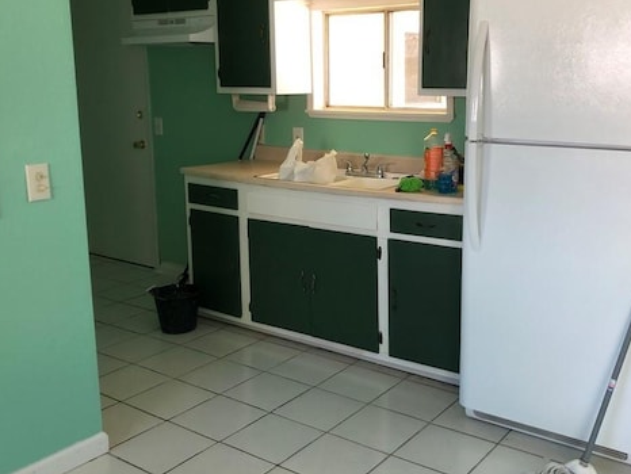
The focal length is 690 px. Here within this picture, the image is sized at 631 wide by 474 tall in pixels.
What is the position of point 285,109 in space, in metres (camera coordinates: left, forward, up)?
(0.18, 4.10, 0.76)

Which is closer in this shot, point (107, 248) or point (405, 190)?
point (405, 190)

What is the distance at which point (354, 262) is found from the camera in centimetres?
330

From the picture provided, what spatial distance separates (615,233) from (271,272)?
186 centimetres

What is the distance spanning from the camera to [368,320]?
3.32 m

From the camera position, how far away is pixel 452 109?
3.37 metres

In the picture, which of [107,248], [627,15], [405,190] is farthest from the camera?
[107,248]

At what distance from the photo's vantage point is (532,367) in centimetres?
259

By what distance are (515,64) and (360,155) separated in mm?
1485

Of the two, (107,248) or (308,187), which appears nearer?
(308,187)

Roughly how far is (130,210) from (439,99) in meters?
2.71

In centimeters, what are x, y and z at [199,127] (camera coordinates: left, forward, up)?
(76, 463, 72)

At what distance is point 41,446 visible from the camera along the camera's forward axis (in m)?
2.51

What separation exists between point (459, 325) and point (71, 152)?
1.71 m

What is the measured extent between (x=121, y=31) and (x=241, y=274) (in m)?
2.20

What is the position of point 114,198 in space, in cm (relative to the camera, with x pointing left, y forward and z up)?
(152, 537, 30)

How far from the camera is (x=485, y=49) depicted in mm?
2448

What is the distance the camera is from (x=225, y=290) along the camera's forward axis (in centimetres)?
393

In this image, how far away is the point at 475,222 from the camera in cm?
261

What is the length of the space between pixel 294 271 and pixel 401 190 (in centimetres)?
76

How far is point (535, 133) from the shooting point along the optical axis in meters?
2.40

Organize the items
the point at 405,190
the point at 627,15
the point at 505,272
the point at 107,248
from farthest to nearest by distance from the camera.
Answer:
1. the point at 107,248
2. the point at 405,190
3. the point at 505,272
4. the point at 627,15
